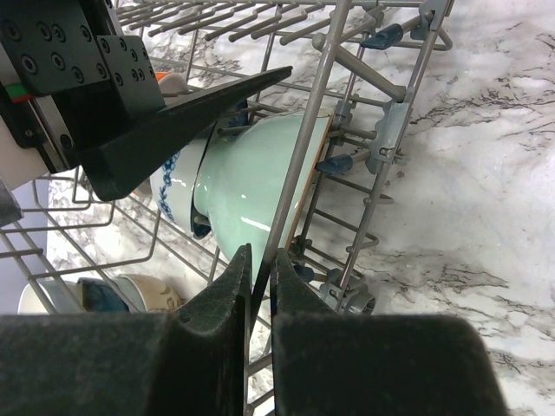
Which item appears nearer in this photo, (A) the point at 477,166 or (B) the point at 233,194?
(B) the point at 233,194

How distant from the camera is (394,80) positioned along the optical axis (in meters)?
0.260

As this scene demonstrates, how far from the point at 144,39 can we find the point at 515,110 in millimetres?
470

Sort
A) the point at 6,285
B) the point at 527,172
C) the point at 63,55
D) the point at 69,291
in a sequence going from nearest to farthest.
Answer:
1. the point at 63,55
2. the point at 527,172
3. the point at 69,291
4. the point at 6,285

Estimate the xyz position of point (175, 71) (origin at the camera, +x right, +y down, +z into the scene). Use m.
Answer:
(-0.133, -0.177, 0.430)

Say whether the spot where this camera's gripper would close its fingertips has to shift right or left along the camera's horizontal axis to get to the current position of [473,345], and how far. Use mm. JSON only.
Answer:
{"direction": "right", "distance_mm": 24}

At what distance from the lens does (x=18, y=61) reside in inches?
4.20

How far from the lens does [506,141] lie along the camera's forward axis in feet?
0.708

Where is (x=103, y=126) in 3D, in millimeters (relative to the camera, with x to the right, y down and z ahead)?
(-83, -40, 158)

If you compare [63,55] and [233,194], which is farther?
[233,194]

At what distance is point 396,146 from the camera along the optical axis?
0.179 meters

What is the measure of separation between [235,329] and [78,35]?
13.2cm

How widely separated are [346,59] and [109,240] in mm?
526

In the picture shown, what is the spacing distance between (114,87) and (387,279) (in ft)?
0.732

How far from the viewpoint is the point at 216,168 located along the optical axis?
0.195 m

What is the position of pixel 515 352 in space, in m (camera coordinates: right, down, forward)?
(0.149, 0.090, 0.213)

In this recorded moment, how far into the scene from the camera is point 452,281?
23.6 cm

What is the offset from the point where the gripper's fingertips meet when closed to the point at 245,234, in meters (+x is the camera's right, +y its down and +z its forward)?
(-0.012, -0.007, 0.026)

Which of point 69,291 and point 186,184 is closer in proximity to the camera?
point 186,184

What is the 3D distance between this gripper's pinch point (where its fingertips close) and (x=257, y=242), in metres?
0.021

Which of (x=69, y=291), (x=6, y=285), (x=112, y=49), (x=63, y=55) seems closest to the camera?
(x=63, y=55)

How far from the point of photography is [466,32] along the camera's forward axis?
0.229m

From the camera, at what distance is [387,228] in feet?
0.868

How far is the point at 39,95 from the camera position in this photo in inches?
4.50

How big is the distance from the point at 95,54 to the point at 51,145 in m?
0.046

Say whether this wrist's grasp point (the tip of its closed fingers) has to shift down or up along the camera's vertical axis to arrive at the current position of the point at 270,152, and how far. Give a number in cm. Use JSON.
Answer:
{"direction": "up", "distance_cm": 4.9}

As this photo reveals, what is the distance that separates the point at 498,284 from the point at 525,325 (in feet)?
0.092
